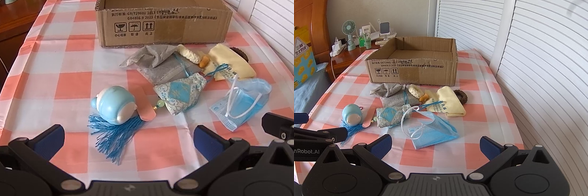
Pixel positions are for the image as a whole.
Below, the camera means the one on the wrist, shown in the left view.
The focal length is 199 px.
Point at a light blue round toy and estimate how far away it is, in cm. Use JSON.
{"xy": [114, 104], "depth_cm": 22.6}
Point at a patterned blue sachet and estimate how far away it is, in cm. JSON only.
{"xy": [181, 94], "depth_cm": 26.1}
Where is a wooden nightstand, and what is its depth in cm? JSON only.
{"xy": [25, 13], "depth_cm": 60.3}
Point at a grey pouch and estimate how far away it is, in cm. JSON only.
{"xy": [158, 63], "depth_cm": 30.4}
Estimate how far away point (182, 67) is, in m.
0.309
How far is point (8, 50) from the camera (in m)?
0.619
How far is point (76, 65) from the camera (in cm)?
33.2
